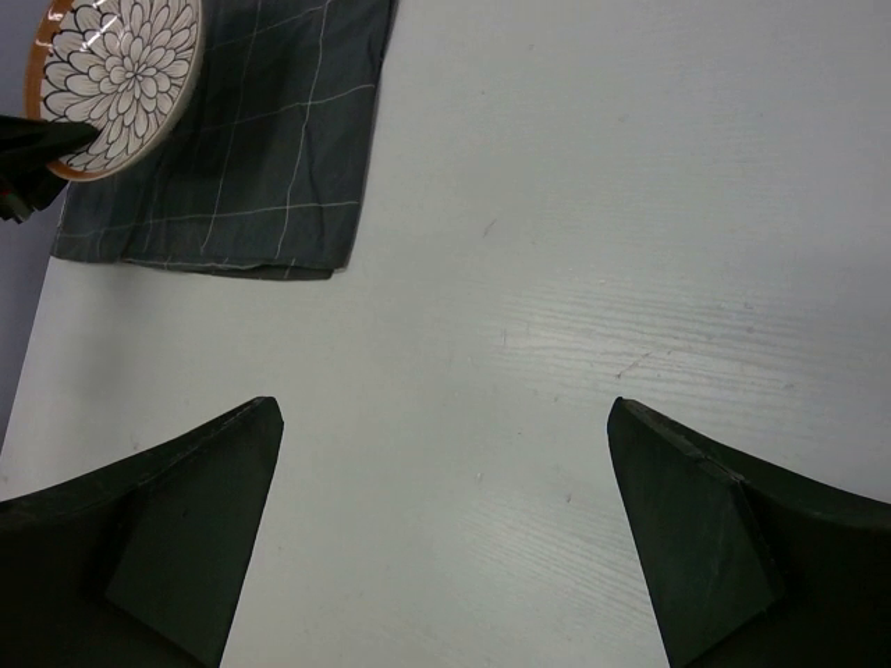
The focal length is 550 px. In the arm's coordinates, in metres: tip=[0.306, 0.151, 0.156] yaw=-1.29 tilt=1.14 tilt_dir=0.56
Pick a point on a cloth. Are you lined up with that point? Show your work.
Cloth: pixel (252, 188)
Going straight down, the gripper lands at: (606, 425)
Offset right in the image ≈ -0.278 m
Offset up in the image ≈ 0.202 m
Image right, in the arm's axes = (cos(yaw), sin(yaw)) = (cos(-1.29), sin(-1.29)) = (0.277, -0.961)
Image up, in the arm's axes = (-sin(yaw), cos(yaw)) = (0.961, 0.277)
Move = offset right · image right + offset up · image up = -0.278 · (0.277, -0.961) + 0.202 · (0.961, 0.277) = (0.117, 0.323) m
Goal = tip + move = (0.306, 0.151) + (0.117, 0.323) = (0.423, 0.474) m
Length of the move = √(0.117² + 0.323²) = 0.344 m
Lined up (within 0.02 m)? 0.344 ≥ 0.02, so no
